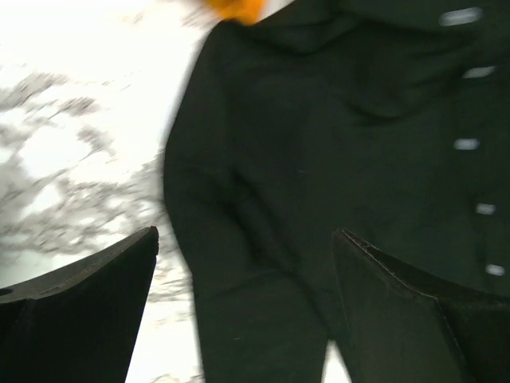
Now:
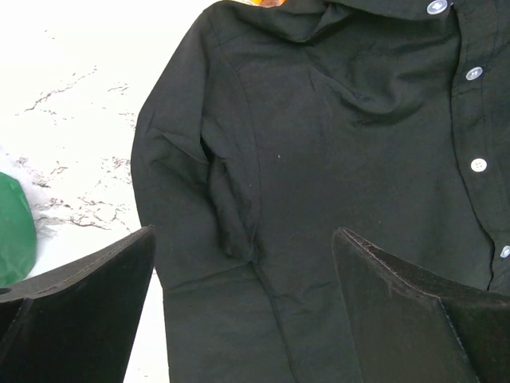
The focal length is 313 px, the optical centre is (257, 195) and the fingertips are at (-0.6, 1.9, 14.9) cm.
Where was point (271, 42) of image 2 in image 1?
[278, 56]
